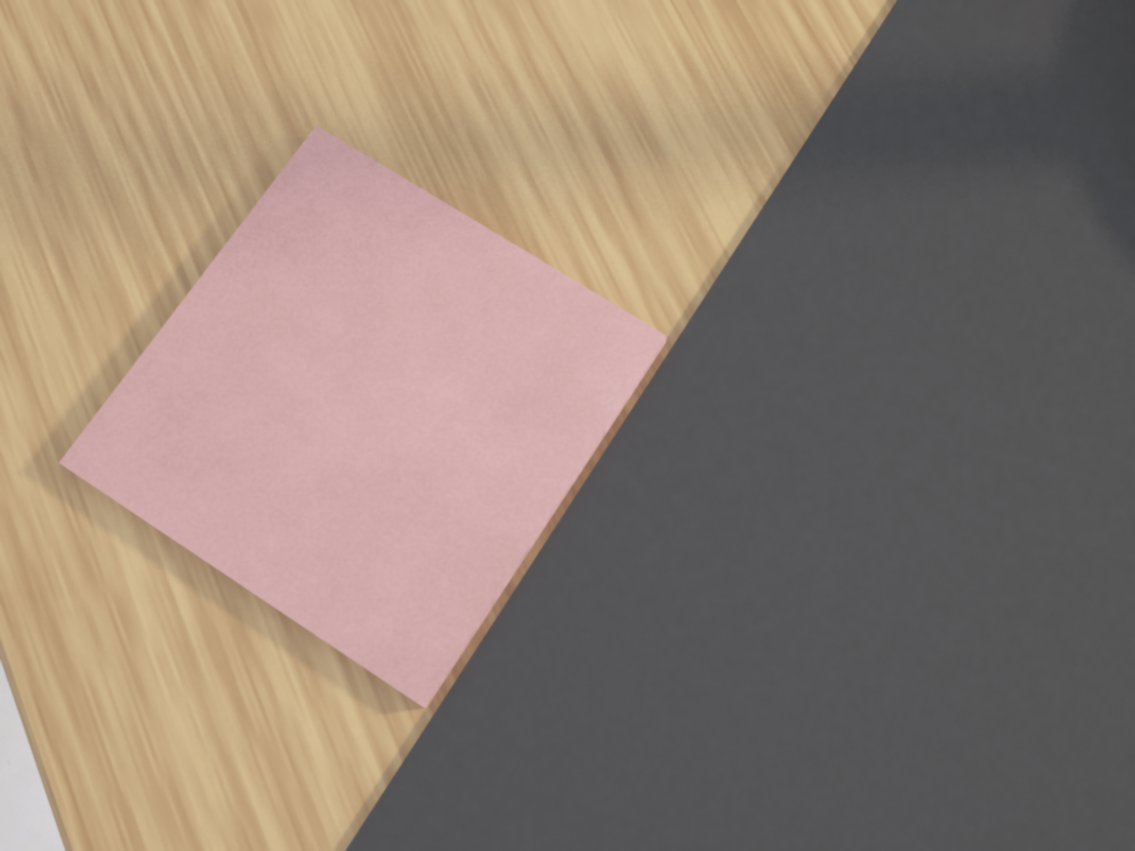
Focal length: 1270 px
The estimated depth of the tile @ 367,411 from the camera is 23.1 cm.
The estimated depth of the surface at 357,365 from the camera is 23.3 cm.
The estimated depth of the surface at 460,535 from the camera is 22.5 cm.
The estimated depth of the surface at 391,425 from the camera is 23.1 cm.
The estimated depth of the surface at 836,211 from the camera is 24.4 cm.
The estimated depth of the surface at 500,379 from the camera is 23.3 cm.
